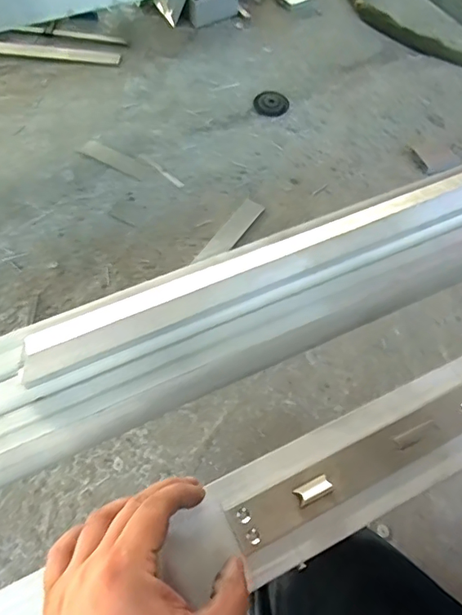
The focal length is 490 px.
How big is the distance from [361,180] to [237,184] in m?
0.303

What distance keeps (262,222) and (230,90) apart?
0.457 meters

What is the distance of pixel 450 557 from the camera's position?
0.799 m

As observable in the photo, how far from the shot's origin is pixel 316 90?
1366 millimetres

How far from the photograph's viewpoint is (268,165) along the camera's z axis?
1.224 m

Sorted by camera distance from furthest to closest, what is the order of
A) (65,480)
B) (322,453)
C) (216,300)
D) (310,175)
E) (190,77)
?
(190,77), (310,175), (65,480), (216,300), (322,453)

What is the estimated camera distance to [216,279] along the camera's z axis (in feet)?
1.408

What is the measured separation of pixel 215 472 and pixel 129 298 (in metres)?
0.511

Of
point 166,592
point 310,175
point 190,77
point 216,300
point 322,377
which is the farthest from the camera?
point 190,77

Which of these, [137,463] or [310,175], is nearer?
[137,463]

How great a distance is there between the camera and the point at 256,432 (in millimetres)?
889

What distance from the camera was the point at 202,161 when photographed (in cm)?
125.9

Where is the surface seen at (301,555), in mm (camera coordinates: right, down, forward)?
(45, 159, 314)

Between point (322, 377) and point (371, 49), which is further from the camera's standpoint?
point (371, 49)

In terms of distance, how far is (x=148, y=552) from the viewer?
0.858ft

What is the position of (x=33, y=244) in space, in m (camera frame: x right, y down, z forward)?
(-0.443, -0.141, 1.100)

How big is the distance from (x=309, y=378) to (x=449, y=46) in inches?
47.47

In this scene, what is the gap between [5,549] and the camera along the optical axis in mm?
772

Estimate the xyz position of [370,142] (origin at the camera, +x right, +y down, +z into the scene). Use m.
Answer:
(0.357, -0.422, 1.255)

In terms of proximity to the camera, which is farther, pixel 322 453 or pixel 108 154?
pixel 108 154

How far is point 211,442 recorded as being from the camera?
87.2 cm

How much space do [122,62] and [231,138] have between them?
18.19 inches

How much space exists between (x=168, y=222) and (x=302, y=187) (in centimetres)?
33.3
